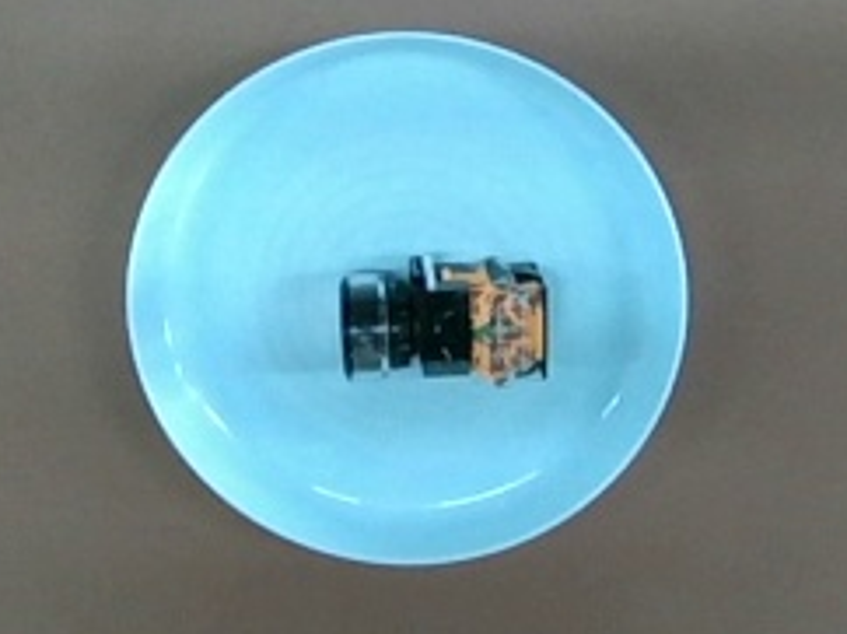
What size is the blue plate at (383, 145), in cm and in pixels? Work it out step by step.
True span ≈ 18.3 cm
Edge pixels: (127, 297), (684, 297)
Span in the image = 684 - 127 = 557 px
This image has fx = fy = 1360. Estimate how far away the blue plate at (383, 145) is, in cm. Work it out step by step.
Depth = focal length × true span / span in the image = 1360 × 18.3 / 557 = 44.7 cm
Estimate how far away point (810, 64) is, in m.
0.442
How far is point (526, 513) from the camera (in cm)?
47.8
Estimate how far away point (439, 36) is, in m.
0.421
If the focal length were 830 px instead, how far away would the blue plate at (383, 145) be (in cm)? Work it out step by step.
Depth = focal length × true span / span in the image = 830 × 18.3 / 557 = 27.3 cm
